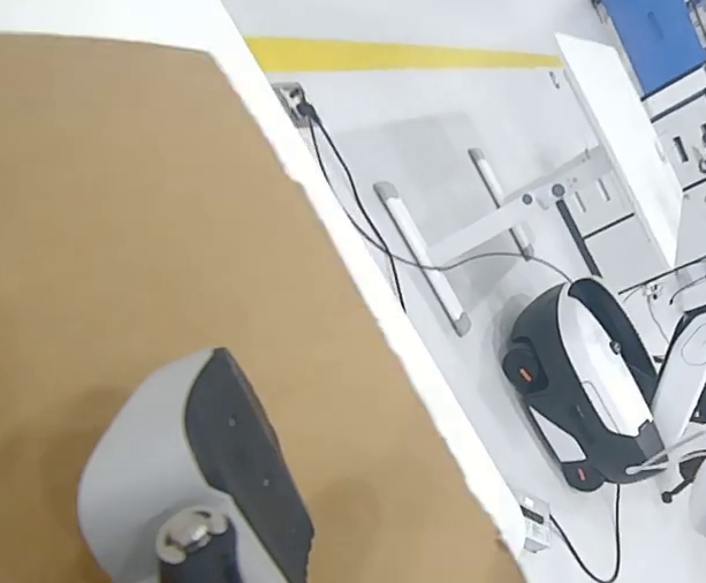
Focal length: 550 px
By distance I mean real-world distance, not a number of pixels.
### Judging from the image, how far is the point at (499,144) from the point at (369,130)? A rough figure will do. Tell me briefly.
Somewhere around 3 feet.

### Please report the distance between the lens and the point at (339,38). A rough figure will do. Tell me briefly.
Somewhere near 6 feet.

### Measure how much further back the point at (496,66) is relative to the point at (608,375). A rough figure will do. Tell me briefly.
Close to 4 feet.

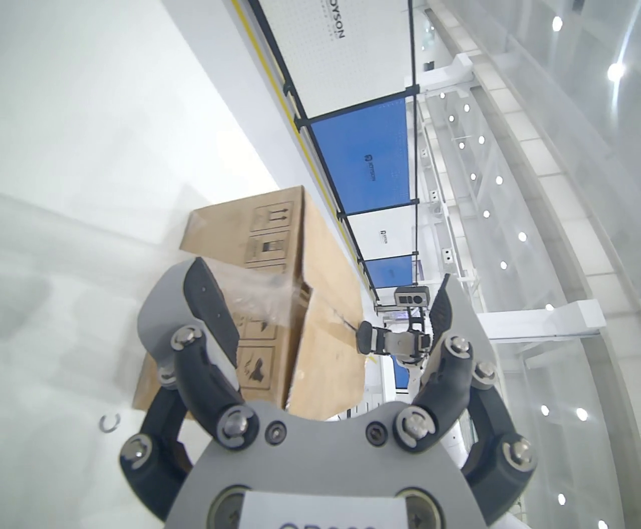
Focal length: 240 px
### Judging from the image, how far is the point at (373,43) from the point at (253,314)? A rough figure will do. Tell me briefly.
Somewhere around 8 feet.

### Please report the distance between the lens and the point at (567,209). A rough figure will do. Tell me briefly.
Somewhere near 13 feet.

### Measure how much further back the point at (282,4) is relative to the point at (204,504). A rough figure will do. Tell me briefly.
Close to 5 feet.

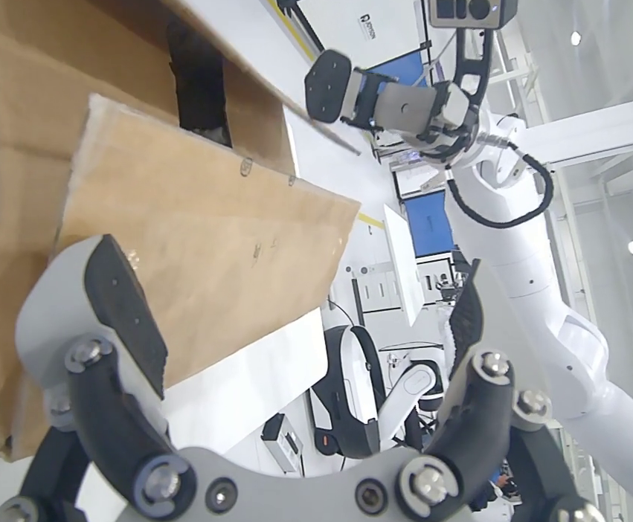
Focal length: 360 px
### Judging from the image, how far is the point at (120,278) from the point at (623,210)? A rough figure will do. Tell me briefly.
Somewhere around 23 feet.

### Please report the distance between the lens and the point at (477,10). A rough figure will do. Tell me briefly.
Somewhere near 1 foot.

